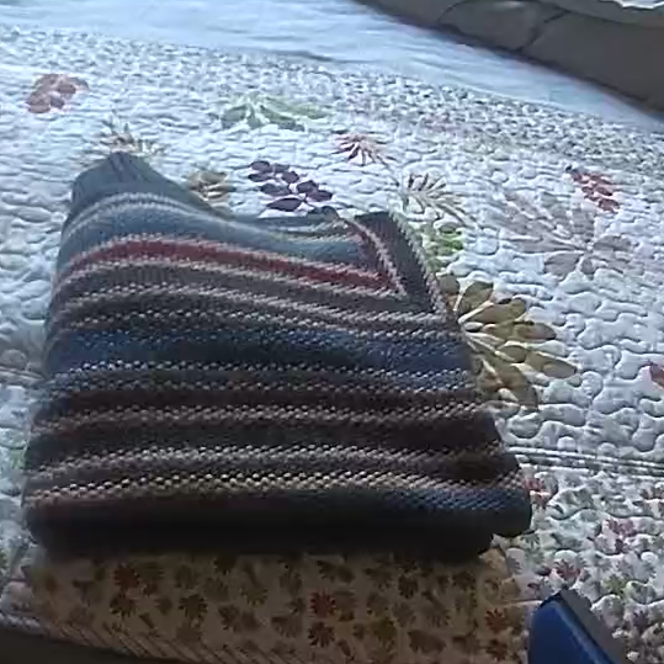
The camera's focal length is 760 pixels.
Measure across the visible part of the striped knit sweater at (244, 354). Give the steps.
Physical span ≈ 23.8 cm
Edge pixels: (46, 352), (470, 357)
Span in pixels = √((470 − 46)² + (357 − 352)²) = 424 px
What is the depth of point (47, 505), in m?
0.34
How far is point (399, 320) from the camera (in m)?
0.44
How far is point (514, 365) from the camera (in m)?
0.52
